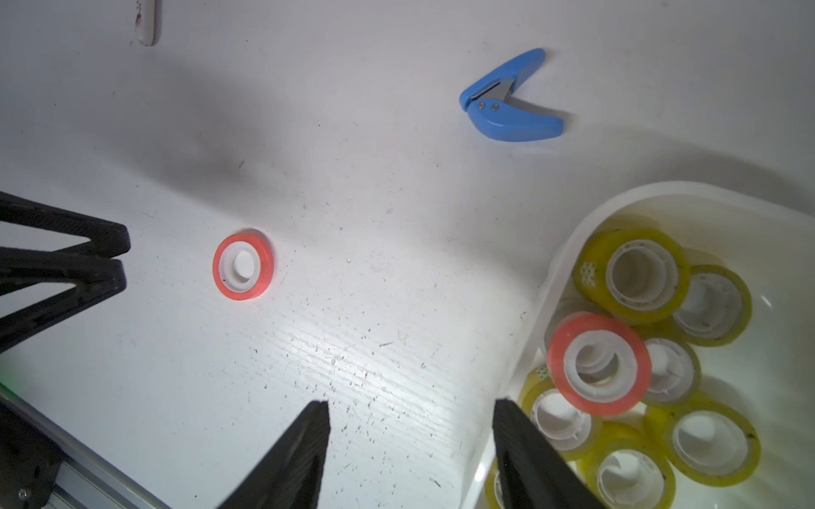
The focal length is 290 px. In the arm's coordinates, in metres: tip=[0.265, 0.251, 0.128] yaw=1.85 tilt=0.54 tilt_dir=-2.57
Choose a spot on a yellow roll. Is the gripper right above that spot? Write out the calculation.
Yellow roll: pixel (703, 435)
Spot straight below the gripper: (436, 334)
Gap right in the image: about 0.169 m
Gap up in the image: about -0.054 m
Image right, in the arm's axes = (cos(yaw), sin(yaw)) = (cos(1.85), sin(1.85)) = (-0.276, 0.961)
Image up, in the arm's axes = (-sin(yaw), cos(yaw)) = (-0.961, -0.276)
Move = gap right * image right + gap up * image up = 0.169 * (-0.276, 0.961) + (-0.054) * (-0.961, -0.276) = (0.005, 0.177) m
Target = tip + move = (0.265, 0.251) + (0.005, 0.177) = (0.270, 0.428) m
Distance to move = sqrt(0.005^2 + 0.177^2) = 0.177 m
Lined up (within 0.02 m)? 0.177 >= 0.02, so no
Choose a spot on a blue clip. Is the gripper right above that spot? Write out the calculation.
Blue clip: pixel (502, 122)
Spot straight below the gripper: (436, 334)
Gap right in the image: about 0.046 m
Gap up in the image: about 0.134 m
Image right, in the arm's axes = (cos(yaw), sin(yaw)) = (cos(1.85), sin(1.85)) = (-0.276, 0.961)
Image up, in the arm's axes = (-sin(yaw), cos(yaw)) = (-0.961, -0.276)
Move = gap right * image right + gap up * image up = 0.046 * (-0.276, 0.961) + 0.134 * (-0.961, -0.276) = (-0.141, 0.007) m
Target = tip + move = (0.265, 0.251) + (-0.141, 0.007) = (0.124, 0.258) m
Distance to move = sqrt((-0.141)^2 + 0.007^2) = 0.141 m
Lined up (within 0.02 m)? 0.141 >= 0.02, so no
